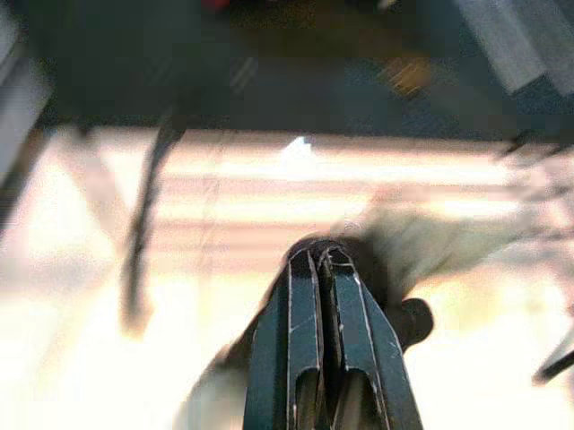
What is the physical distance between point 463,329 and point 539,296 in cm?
23.4

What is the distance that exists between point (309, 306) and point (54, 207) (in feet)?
3.185

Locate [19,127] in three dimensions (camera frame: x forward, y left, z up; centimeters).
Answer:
(91.4, 68.7, 22.4)

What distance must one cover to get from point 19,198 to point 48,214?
9.0 centimetres

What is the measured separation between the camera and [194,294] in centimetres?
79.1

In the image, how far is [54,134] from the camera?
3.168ft

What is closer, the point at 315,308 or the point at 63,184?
the point at 315,308

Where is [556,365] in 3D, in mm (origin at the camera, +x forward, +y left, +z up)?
(810, -594, -334)

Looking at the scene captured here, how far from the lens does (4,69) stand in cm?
88.0

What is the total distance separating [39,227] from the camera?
33.09 inches

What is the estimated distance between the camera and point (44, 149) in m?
0.934

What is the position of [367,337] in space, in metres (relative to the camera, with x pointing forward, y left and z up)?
(0.073, -0.015, -0.024)

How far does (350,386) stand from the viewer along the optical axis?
67mm

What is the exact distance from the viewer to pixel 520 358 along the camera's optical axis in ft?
2.669

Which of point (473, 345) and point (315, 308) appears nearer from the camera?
point (315, 308)

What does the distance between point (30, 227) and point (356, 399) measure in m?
0.988

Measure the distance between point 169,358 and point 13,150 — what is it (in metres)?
0.662

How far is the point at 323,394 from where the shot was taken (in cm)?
6.9

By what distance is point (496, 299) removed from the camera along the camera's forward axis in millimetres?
868

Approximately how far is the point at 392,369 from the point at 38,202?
3.329ft
